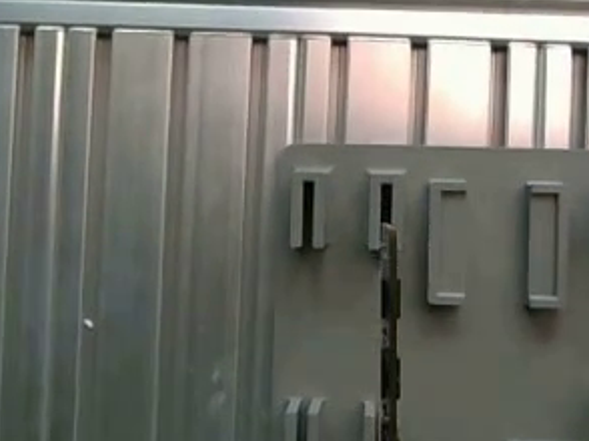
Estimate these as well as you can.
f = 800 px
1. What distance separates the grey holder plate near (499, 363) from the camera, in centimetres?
38
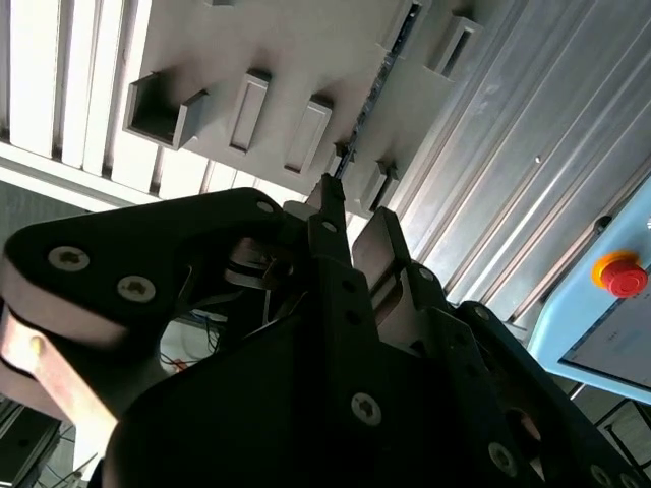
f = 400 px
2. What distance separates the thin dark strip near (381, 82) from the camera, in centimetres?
28
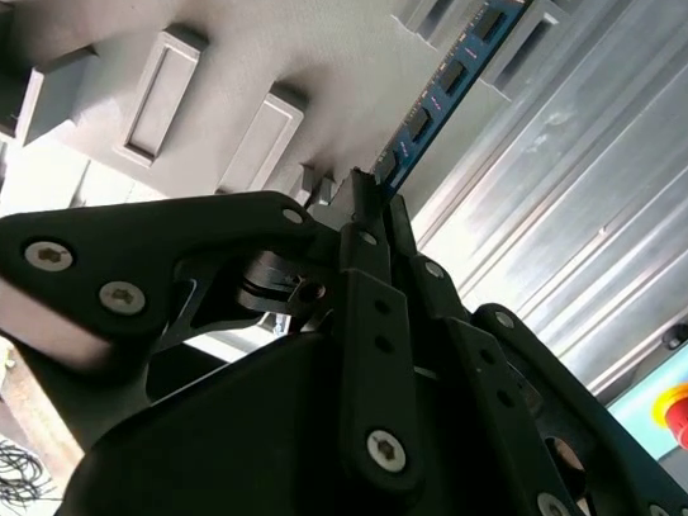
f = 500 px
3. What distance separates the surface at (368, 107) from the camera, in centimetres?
22
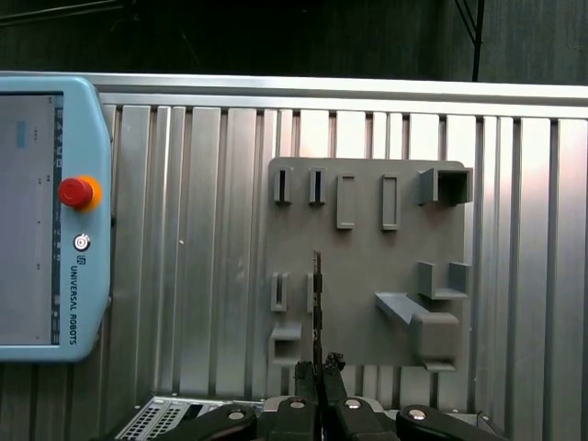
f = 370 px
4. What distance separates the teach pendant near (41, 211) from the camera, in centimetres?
37
